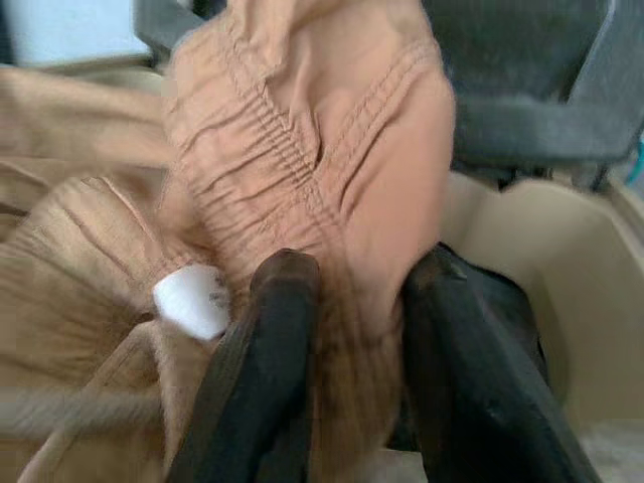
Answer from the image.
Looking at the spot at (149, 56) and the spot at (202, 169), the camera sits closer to the spot at (202, 169).
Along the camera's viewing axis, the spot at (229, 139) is 4.3 inches out.
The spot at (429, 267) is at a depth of 3.1 inches.
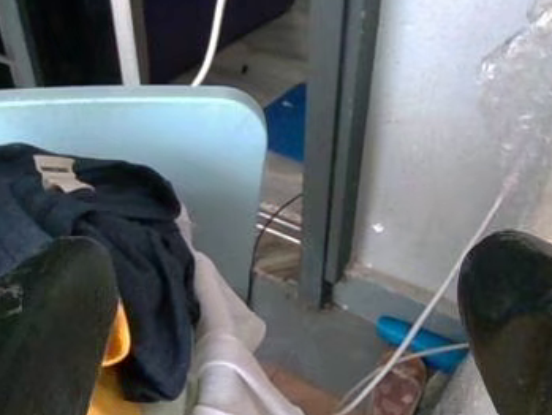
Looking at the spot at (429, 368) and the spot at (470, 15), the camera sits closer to the spot at (470, 15).
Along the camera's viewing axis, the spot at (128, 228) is 12.9 inches out.
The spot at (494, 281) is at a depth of 3.7 inches.
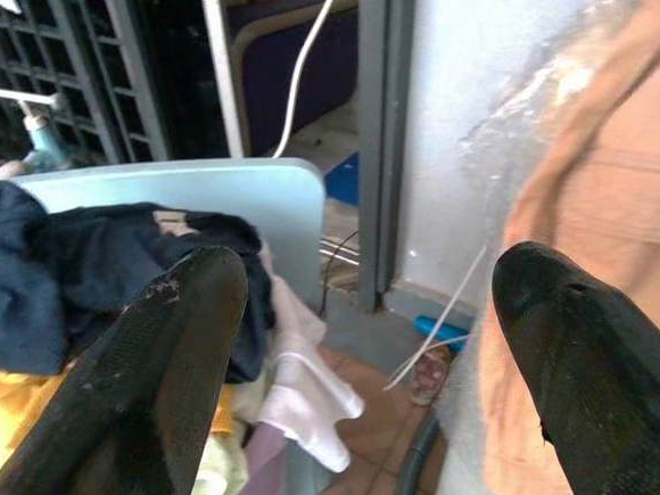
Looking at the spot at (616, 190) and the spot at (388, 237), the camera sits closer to the spot at (616, 190).
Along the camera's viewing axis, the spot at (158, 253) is 12.1 inches out.
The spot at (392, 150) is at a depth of 33.4 inches.
